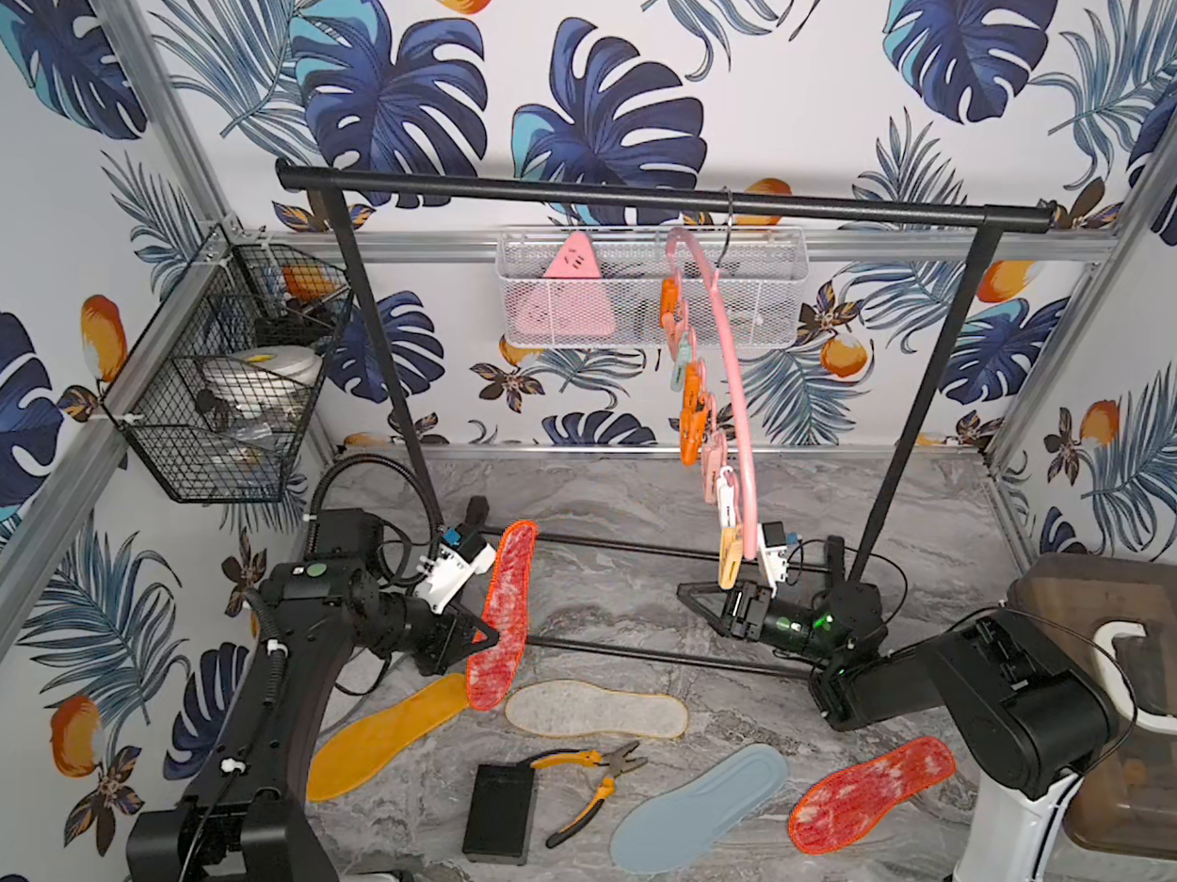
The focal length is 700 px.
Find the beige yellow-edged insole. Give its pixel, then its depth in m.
(550, 709), 0.930 m
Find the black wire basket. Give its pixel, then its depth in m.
(211, 393), 0.857 m
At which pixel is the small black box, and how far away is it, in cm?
(496, 829), 80.8 cm
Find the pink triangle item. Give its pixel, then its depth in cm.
(564, 303), 89.7 cm
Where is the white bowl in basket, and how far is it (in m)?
(268, 382), 0.813 m
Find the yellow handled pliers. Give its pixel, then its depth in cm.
(620, 760), 88.4 cm
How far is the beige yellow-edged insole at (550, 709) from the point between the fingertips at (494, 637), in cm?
17.7
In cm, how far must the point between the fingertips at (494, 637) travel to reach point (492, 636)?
0.9
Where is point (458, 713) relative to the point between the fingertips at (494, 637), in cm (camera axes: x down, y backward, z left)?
12.0, -12.9, 7.3
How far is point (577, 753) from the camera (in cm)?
89.1
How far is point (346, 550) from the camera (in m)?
0.653
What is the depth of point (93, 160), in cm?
74.6
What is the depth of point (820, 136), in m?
0.862
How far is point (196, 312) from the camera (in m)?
0.837
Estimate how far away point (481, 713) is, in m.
0.931
